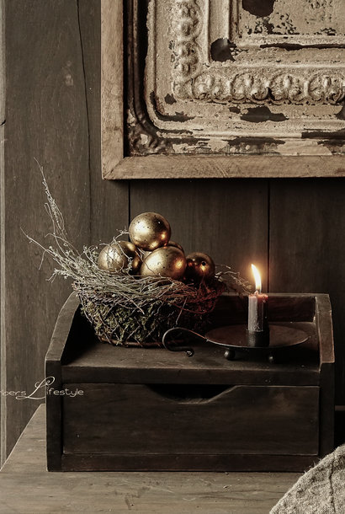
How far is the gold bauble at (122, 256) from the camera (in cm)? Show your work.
Edge pixels: (97, 259), (141, 258)
Physical size ~ 6.0 cm
Size in the image = sqrt((141 - 97)**2 + (259 - 258)**2) = 44 px
Focal length ~ 1450 px
Distance from the camera = focal length * physical size / size in the image = 1450 * 6.0 / 44 = 197.7 cm
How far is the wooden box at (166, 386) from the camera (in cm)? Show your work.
Edge pixels: (45, 372), (335, 372)
Physical size ~ 37.8 cm
Size in the image = 335 - 45 = 290 px
Distance from the camera = focal length * physical size / size in the image = 1450 * 37.8 / 290 = 189.0 cm
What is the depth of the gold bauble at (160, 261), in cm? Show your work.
Edge pixels: (141, 264), (187, 264)
Physical size ~ 6.1 cm
Size in the image = 187 - 141 = 46 px
Distance from the camera = focal length * physical size / size in the image = 1450 * 6.1 / 46 = 192.3 cm
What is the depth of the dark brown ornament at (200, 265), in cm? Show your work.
Edge pixels: (200, 252), (200, 281)
Physical size ~ 4.1 cm
Size in the image = 281 - 252 = 29 px
Distance from the camera = focal length * physical size / size in the image = 1450 * 4.1 / 29 = 205.0 cm
